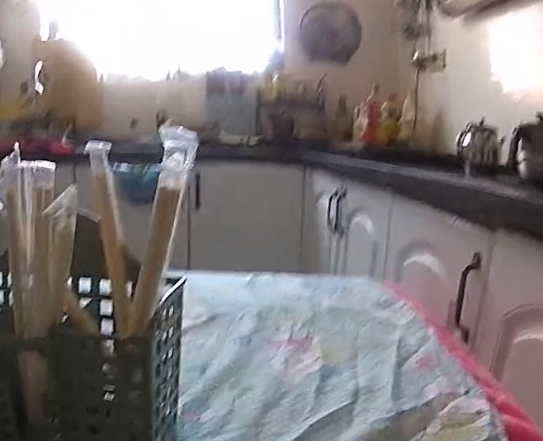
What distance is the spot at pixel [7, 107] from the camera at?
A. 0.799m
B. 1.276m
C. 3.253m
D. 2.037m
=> D
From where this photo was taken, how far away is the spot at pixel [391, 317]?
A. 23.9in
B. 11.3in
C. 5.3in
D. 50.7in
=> A
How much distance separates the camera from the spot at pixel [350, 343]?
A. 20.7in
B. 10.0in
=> A
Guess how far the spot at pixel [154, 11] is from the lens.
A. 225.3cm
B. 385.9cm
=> A
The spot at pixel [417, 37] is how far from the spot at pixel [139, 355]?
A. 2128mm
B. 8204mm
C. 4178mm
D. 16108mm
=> A
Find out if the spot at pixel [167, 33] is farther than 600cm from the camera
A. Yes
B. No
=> B
